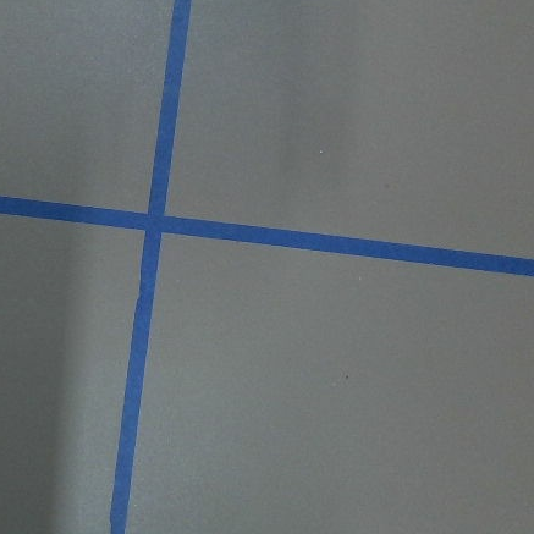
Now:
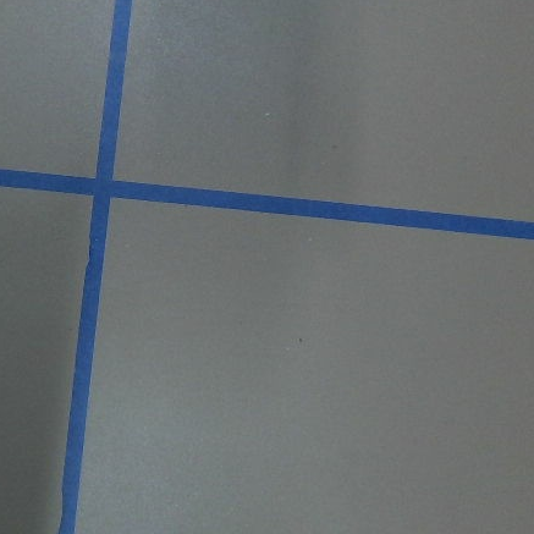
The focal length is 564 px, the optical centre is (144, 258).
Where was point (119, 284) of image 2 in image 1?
[168, 319]
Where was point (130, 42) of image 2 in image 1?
[184, 75]
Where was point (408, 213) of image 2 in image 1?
[458, 253]
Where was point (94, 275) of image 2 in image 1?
[144, 310]
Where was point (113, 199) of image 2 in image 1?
[164, 234]
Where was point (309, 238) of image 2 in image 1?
[359, 277]
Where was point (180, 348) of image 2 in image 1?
[227, 383]
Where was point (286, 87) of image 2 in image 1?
[341, 124]
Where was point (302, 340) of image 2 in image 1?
[348, 376]
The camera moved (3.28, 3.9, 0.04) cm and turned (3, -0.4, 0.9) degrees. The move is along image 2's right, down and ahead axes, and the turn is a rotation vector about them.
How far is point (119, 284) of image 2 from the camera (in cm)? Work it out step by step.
Same point in image 1: (168, 319)
Lens distortion: small
With the camera's turn undone = (168, 319) rotated by (-3, 0.4, -0.9) degrees = (173, 349)
Shift in y = 349 − 284 = 65 px
Pixels from centre = 349 − 258 = 91 px
Depth = (focal length × move down − pixels from centre × move ahead) / shift = (564 × 3.9 − 91 × 0.04) / 65 = (2199.6 − 3.64) / 65 = 2195.96 / 65 = 33.8 cm
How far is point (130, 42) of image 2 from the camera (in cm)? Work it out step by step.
Same point in image 1: (184, 75)
Lens distortion: small
With the camera's turn undone = (184, 75) rotated by (-3, 0.4, -0.9) degrees = (185, 106)
Shift in y = 106 − 42 = 64 px
Pixels from centre = 106 − 258 = -152 px
Depth = (focal length × move down − pixels from centre × move ahead) / shift = (564 × 3.9 − (-152) × 0.04) / 64 = (2199.6 − (-6.08)) / 64 = 2205.68 / 64 = 34.5 cm
